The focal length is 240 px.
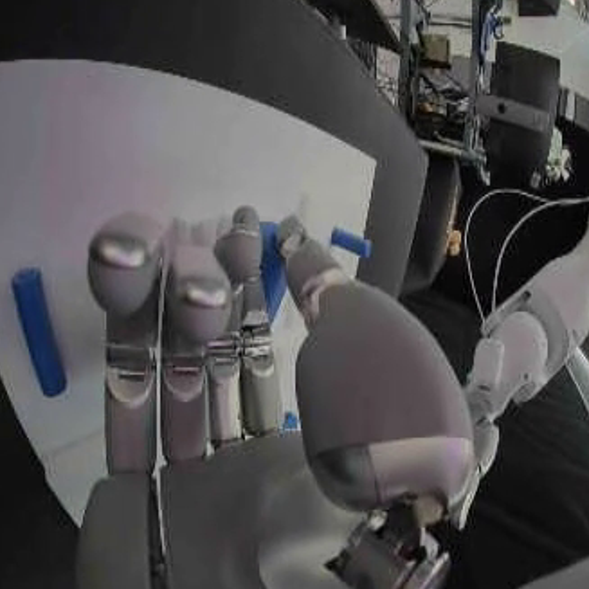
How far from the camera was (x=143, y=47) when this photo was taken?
0.266 feet

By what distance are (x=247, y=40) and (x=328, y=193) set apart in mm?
139

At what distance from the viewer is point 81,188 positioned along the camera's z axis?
8.2cm

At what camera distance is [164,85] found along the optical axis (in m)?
0.10

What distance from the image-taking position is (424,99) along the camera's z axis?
0.99 metres

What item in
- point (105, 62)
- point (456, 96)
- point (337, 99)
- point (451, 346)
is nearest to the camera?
point (105, 62)

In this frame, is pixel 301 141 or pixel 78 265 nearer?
pixel 78 265

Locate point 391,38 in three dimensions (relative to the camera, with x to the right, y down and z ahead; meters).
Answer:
(0.385, -0.784, 0.687)

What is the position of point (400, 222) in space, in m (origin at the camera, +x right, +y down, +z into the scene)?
(0.233, -0.125, 0.491)

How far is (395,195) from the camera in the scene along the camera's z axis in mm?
417

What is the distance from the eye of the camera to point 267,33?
13.1 cm

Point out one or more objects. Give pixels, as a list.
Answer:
- cylinder (36, 330)

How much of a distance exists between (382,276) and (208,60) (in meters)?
0.45

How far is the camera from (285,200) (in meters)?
0.19

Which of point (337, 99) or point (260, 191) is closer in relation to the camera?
point (260, 191)

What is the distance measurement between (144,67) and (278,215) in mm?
126

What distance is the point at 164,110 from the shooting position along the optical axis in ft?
0.33
